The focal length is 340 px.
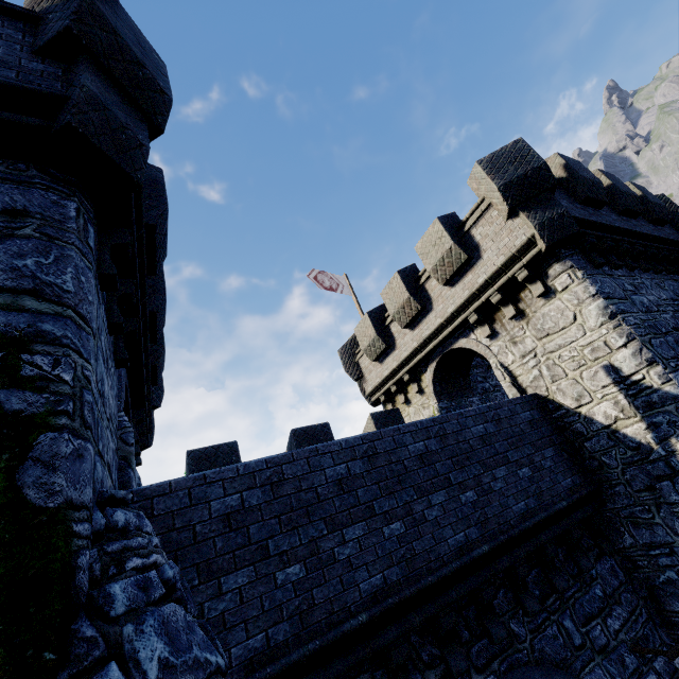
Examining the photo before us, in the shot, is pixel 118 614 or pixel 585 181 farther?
pixel 585 181

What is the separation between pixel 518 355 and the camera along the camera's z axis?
32.7ft

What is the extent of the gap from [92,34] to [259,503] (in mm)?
6450

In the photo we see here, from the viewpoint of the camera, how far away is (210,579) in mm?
4453

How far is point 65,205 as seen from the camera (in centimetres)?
358

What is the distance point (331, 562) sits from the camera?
5.12 m

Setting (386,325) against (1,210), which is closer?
(1,210)

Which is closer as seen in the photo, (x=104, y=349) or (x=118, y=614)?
(x=118, y=614)

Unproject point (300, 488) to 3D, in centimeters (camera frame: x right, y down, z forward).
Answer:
(-63, 244, 555)

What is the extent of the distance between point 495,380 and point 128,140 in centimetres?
1763

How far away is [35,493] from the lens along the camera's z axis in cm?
221

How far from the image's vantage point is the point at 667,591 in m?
7.35

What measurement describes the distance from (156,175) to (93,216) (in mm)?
3330

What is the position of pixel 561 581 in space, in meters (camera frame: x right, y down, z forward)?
(4.47, 4.88, 6.83)

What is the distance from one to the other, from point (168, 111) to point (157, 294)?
14.3 ft

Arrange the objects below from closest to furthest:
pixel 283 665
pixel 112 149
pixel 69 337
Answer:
pixel 69 337 → pixel 112 149 → pixel 283 665

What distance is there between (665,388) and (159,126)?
10615 millimetres

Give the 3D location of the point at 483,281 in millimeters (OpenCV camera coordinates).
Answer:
(4324, -1739, 10211)

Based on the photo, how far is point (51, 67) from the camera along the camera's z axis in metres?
3.86

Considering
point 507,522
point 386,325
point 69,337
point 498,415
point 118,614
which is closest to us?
point 118,614

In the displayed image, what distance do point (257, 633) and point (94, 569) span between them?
9.72 feet

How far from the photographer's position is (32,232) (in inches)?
124

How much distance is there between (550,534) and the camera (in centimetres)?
707
